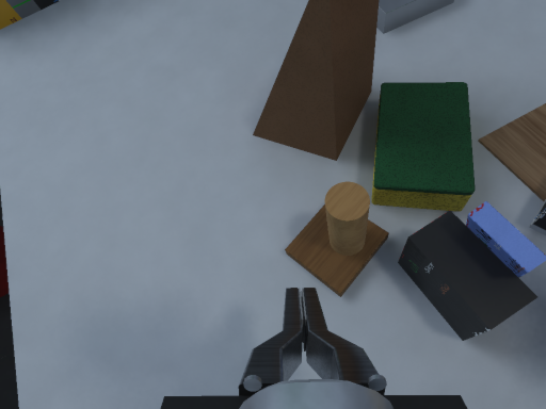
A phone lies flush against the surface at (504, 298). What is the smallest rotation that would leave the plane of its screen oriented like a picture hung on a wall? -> approx. 90 degrees
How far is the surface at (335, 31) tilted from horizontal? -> approx. 90 degrees
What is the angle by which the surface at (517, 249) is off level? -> approx. 17 degrees
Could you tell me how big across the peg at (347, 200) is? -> approx. 28 mm
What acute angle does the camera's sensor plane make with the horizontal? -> approx. 29 degrees
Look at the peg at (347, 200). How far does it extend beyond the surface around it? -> approx. 67 mm
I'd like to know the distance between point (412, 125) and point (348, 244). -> approx. 122 mm
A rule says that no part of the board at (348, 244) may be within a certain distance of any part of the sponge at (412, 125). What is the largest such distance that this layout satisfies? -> approx. 18 mm
